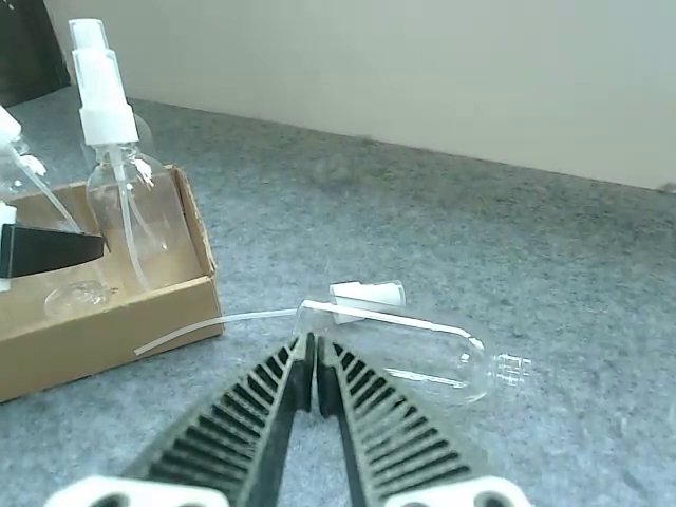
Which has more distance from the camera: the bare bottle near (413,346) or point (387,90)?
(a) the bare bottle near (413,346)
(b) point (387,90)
(b) point (387,90)
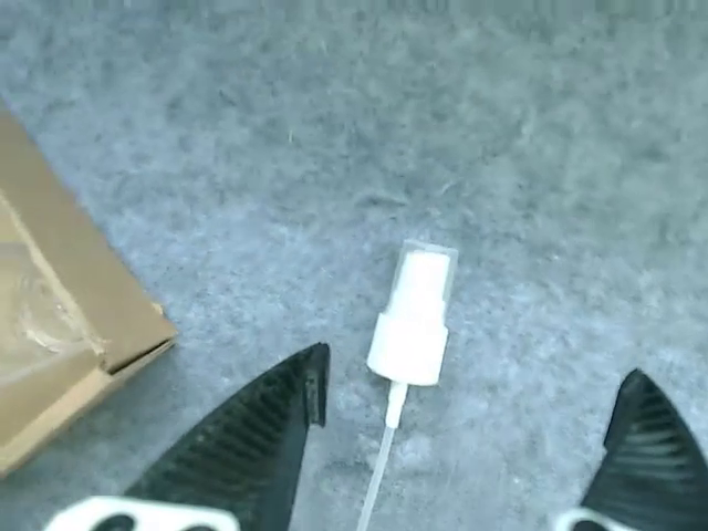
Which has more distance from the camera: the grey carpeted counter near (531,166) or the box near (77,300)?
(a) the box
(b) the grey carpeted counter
(b) the grey carpeted counter
